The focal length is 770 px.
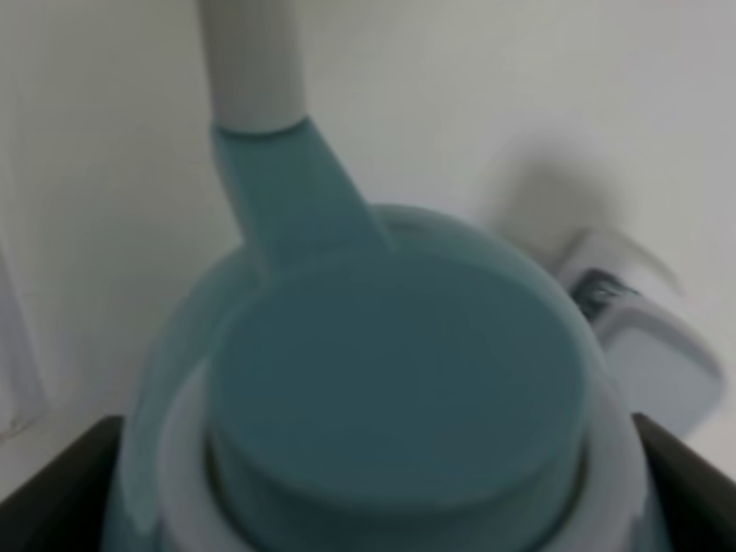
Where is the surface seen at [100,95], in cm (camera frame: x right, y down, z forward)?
(-10.2, -6.9, 29.5)

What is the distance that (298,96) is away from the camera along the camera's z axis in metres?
0.287

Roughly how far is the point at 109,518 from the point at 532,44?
0.231 m

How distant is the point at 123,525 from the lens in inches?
4.11

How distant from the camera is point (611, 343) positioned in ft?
0.698

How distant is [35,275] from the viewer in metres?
0.309

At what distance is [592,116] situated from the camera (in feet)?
0.919

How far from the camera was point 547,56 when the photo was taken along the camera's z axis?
0.278 meters

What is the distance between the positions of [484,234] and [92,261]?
0.155m

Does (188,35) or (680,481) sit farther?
(188,35)

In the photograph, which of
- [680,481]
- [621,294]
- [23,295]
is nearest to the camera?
[680,481]

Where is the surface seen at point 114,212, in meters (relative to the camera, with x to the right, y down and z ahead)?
(-0.100, -0.025, 0.303)

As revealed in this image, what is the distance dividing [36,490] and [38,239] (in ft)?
0.778

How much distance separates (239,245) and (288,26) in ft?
0.276

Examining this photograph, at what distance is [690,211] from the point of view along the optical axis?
283mm

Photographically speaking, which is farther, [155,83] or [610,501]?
[155,83]

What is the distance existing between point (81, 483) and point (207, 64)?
22.1 centimetres

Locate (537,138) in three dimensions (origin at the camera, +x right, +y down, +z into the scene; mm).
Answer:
(62, -50, 283)

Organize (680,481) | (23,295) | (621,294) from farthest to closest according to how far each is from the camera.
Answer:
(23,295), (621,294), (680,481)

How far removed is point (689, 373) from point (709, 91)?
12.0 cm

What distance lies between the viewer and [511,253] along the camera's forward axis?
0.947ft

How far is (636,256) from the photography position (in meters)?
0.285
